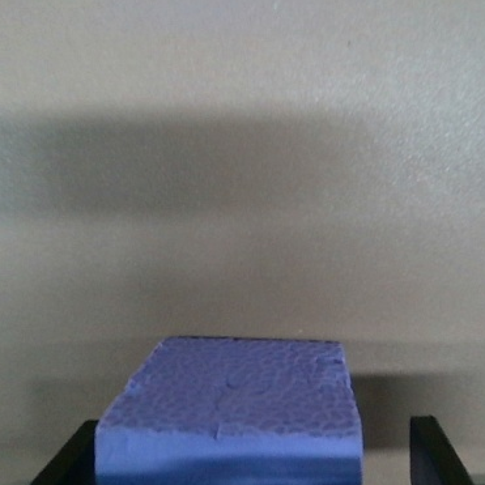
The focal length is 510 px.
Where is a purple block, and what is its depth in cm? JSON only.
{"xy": [230, 441], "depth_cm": 10.8}
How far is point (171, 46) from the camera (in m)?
0.149
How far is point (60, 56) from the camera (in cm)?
15.0
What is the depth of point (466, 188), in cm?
15.6
